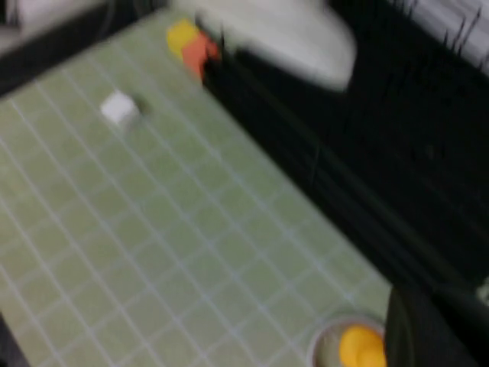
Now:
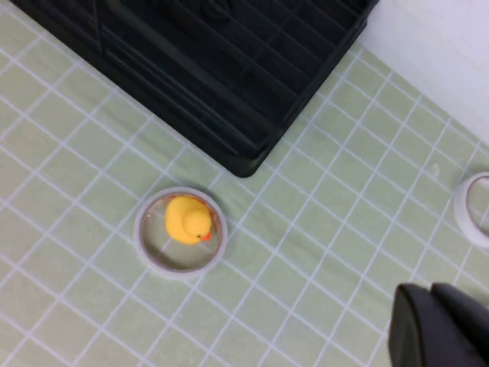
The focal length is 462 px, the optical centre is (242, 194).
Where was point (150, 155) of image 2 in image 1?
[336, 277]
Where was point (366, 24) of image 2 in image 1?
out of view
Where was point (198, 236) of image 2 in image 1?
out of view
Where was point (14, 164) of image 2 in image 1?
[219, 263]
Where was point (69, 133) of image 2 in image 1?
[268, 243]
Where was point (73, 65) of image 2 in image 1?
[283, 181]
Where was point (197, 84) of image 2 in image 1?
[395, 218]
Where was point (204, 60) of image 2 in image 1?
[406, 192]
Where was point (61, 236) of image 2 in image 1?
[244, 338]
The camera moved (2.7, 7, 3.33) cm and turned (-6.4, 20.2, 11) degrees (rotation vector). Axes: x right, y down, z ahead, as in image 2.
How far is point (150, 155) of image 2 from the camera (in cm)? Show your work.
Same point in image 1: (336, 277)
Lens distortion: small
With the camera's turn undone = (336, 277) rotated by (6.4, -20.2, -11) degrees = (181, 220)
Shift in y = 220 - 155 = 65 px
Pixels from centre = 220 - 194 = 26 px
Depth = (focal length · move down - pixels from centre · move ahead) / shift = (462 · 7 - 26 · 3.33) / 65 = (3234 - 86.58) / 65 = 3147.42 / 65 = 48.4 cm
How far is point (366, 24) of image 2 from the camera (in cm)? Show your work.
Same point in image 1: out of view, so can't triangulate
Estimated depth ≈ 59.5 cm
